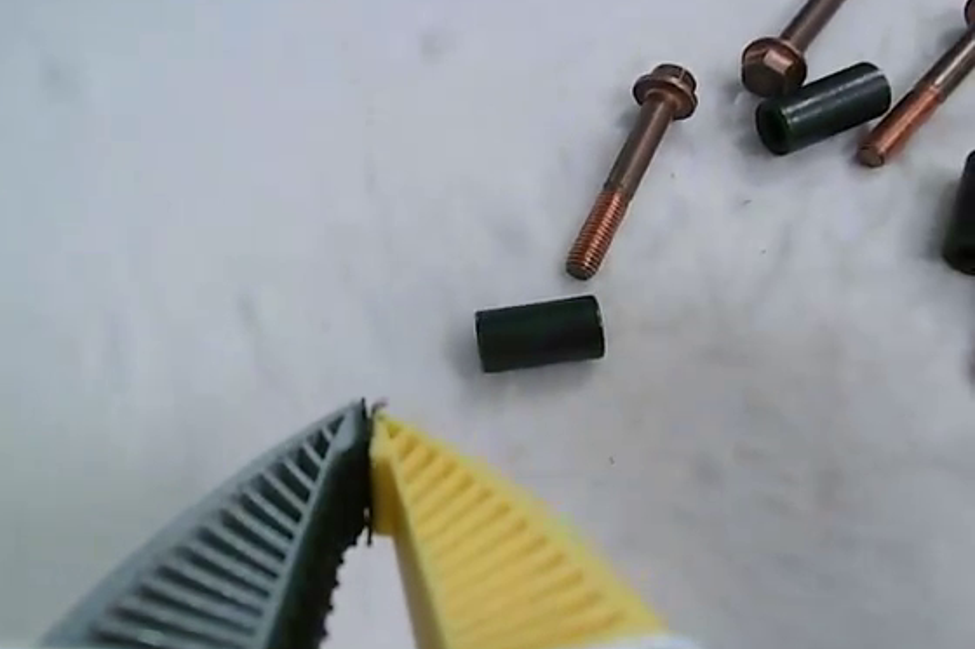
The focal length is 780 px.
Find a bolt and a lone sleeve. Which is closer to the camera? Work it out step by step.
Bolt: at (631, 173), depth ≈ 23.3 cm
Lone sleeve: at (540, 333), depth ≈ 21.0 cm
Compare the depths: 21.0 < 23.3
Answer: lone sleeve
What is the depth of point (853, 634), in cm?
18.1
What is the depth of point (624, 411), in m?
0.211
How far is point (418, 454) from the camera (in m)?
0.107
